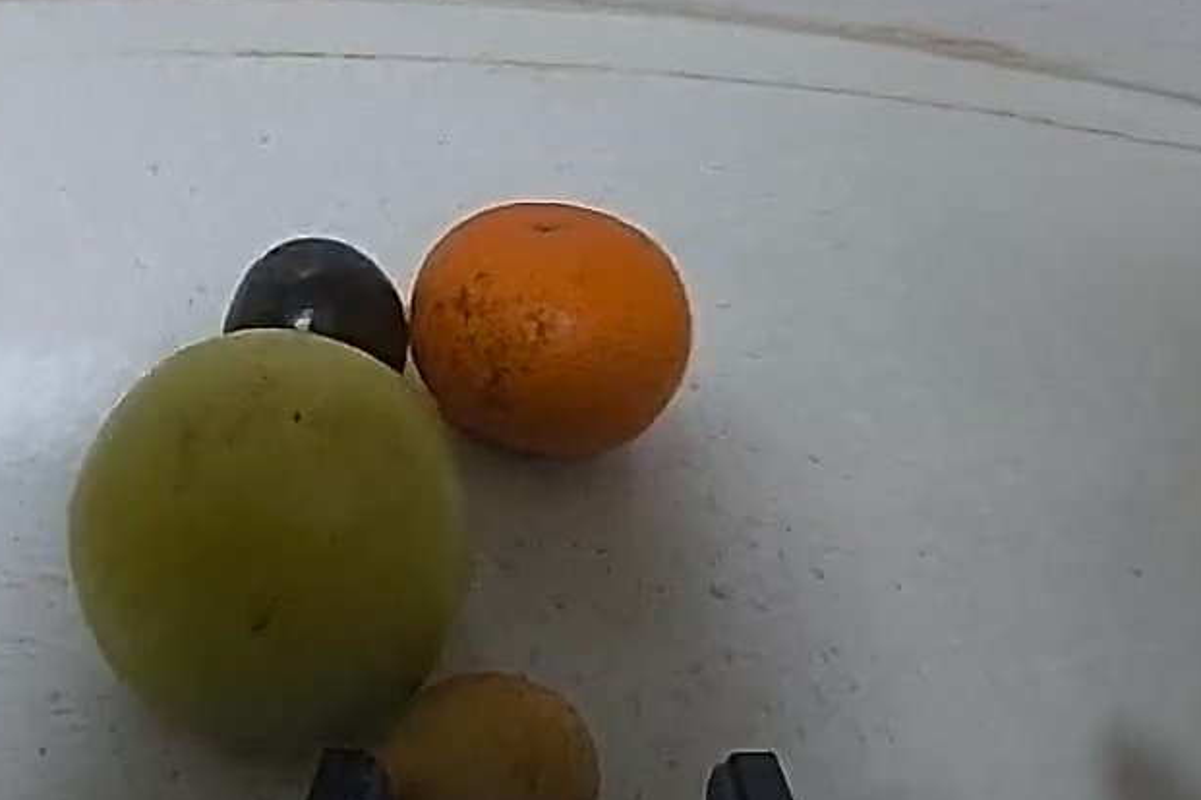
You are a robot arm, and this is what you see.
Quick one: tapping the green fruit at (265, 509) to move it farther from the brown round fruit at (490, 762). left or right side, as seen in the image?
right
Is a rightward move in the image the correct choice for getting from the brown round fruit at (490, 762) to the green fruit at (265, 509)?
no
